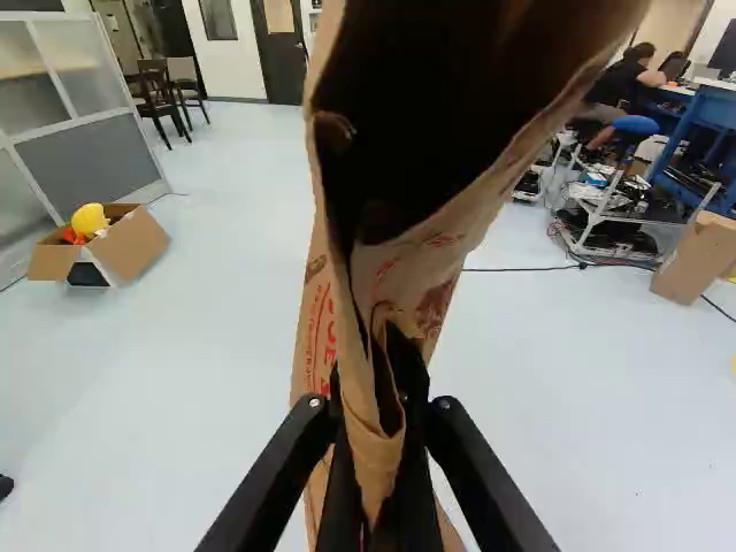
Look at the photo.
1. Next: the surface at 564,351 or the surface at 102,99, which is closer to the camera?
the surface at 564,351
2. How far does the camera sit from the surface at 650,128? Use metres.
Roughly 2.39 metres from the viewpoint.
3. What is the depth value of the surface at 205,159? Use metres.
3.07 metres.
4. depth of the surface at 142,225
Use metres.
1.48 metres, roughly.
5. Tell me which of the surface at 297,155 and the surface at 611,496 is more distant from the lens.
The surface at 297,155 is more distant.
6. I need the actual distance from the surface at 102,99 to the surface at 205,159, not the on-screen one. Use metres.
Close to 1.47 metres.
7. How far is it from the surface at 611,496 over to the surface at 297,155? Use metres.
It's about 3.66 metres.
